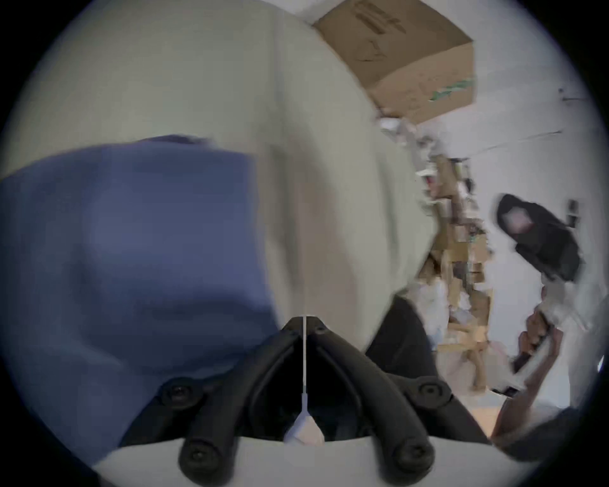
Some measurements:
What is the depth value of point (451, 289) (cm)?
103.7 cm

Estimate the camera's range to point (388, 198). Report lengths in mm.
310 mm

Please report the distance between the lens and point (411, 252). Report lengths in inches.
14.8 in

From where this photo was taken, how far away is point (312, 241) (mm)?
155 mm

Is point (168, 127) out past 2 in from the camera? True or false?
true

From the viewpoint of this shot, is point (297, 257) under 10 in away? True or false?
true

